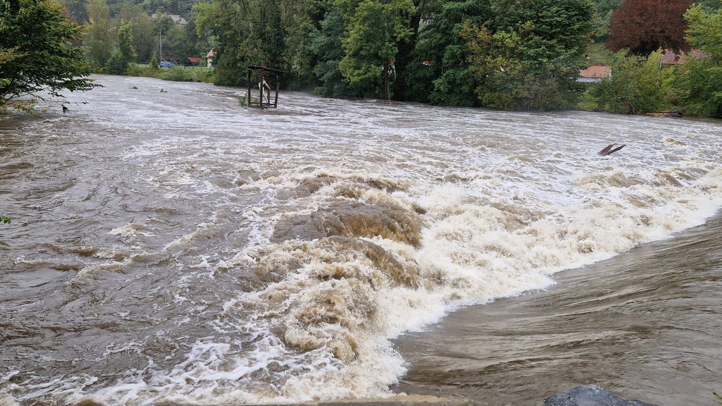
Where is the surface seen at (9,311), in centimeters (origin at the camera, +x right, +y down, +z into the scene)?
(-342, 105, 470)

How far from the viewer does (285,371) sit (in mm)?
3980

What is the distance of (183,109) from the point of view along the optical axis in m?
23.4

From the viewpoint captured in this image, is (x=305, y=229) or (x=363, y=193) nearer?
(x=305, y=229)

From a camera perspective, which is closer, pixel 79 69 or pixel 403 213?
pixel 403 213

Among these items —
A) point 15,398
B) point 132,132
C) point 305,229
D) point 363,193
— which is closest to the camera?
point 15,398

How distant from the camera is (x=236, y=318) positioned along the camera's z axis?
15.8ft

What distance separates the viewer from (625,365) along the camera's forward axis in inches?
138

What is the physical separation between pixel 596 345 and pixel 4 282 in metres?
5.98

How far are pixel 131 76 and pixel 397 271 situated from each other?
63.7 m

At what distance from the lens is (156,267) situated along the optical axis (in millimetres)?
5816

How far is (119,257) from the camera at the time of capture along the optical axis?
600 cm

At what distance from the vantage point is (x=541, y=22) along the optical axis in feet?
90.6

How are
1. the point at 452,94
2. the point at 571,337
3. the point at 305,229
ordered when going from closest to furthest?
1. the point at 571,337
2. the point at 305,229
3. the point at 452,94

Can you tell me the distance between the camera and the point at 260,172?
34.4ft

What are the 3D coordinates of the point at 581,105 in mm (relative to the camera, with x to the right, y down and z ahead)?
(14242, -6333, 31312)

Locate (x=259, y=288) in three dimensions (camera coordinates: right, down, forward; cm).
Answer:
(-114, 96, 544)

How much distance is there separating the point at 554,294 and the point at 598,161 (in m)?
9.27

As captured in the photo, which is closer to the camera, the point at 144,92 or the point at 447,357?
the point at 447,357

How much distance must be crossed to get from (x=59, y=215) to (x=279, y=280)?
411cm

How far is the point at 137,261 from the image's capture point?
234 inches

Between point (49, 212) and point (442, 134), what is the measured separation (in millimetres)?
13245

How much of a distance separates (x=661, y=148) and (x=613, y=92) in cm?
1499
